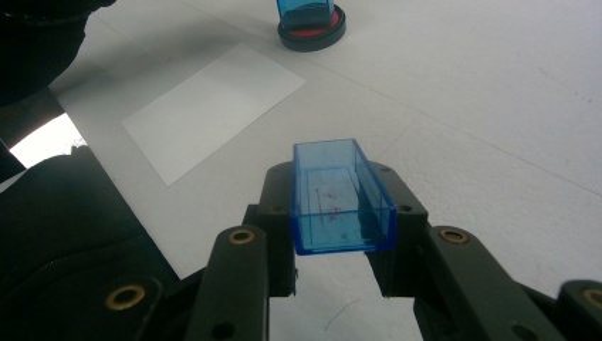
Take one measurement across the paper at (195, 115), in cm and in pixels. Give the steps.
Real span ≈ 14.5 cm
Edges: (145, 154), (270, 60)
Apparent span = √((270 - 145)² + (154 - 60)²) = 156 px
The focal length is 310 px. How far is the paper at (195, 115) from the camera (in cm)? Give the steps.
Distance = focal length · real span / apparent span = 310 · 14.5 / 156 = 28.8 cm
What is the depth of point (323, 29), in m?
0.29
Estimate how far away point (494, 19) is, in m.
0.28
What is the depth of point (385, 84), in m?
0.26
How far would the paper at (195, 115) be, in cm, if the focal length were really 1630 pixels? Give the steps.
Distance = focal length · real span / apparent span = 1630 · 14.5 / 156 = 151.5 cm
